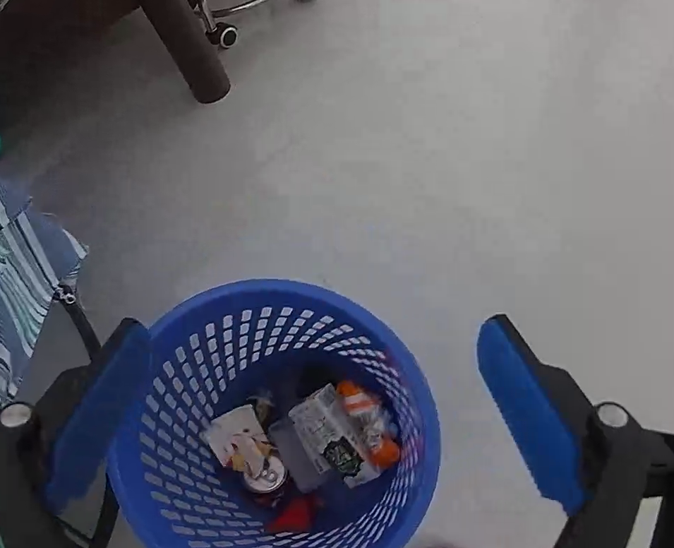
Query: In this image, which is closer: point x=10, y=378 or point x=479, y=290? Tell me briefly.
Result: That would be point x=10, y=378.
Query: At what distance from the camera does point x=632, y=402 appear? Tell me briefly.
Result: Roughly 47.9 cm from the viewpoint.
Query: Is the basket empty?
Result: No, the basket contains several discarded items.
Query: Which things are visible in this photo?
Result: The photo shows a blue basket holding a can, cartons and other litter, a striped cloth, a dark furniture leg, a caster wheel, a black cable and two gripper fingers on a grey floor.
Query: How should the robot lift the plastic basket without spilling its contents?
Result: Grip the rim and keep it upright.
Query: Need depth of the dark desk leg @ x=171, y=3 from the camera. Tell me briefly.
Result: 53.8 cm or so.
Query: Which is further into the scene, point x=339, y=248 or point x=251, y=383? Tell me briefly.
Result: It's point x=339, y=248.
